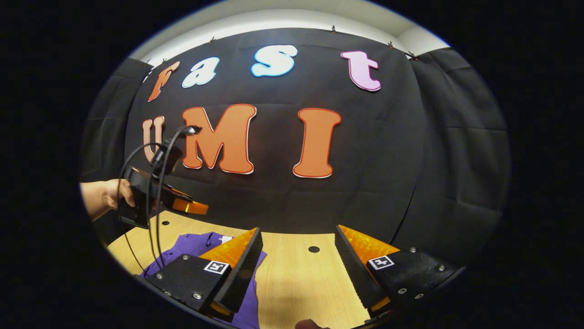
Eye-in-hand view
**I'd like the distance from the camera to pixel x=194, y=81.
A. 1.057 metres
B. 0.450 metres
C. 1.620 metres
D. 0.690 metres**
B.

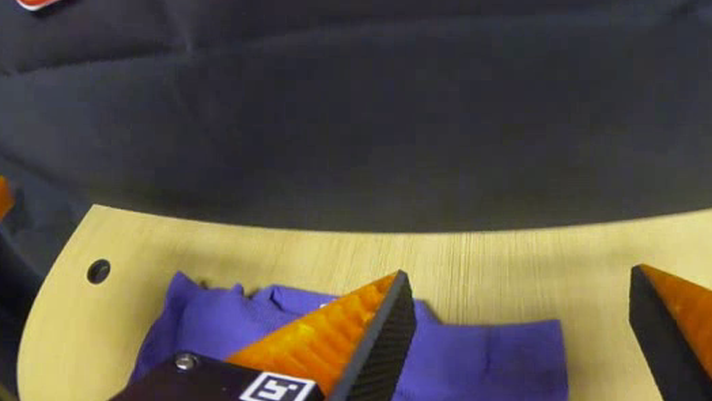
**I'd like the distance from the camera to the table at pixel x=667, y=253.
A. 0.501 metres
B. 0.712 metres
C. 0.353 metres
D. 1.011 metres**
C.

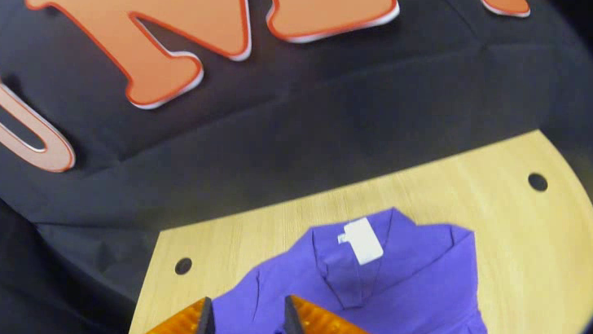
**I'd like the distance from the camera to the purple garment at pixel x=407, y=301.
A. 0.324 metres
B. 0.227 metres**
A.

